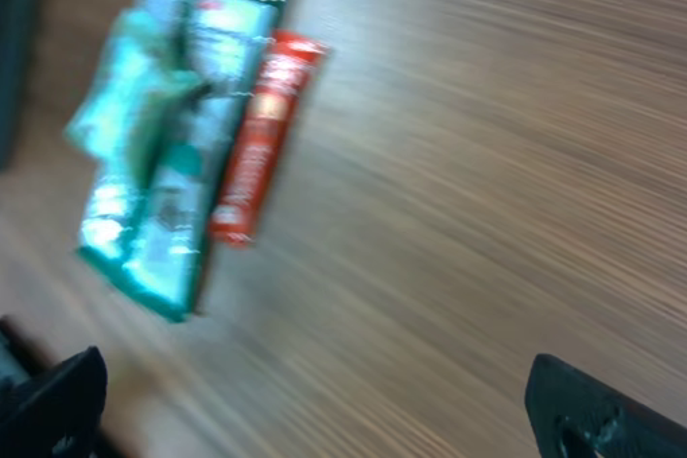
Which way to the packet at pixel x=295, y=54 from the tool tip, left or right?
left
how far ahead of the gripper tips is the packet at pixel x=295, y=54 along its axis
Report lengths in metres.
0.236
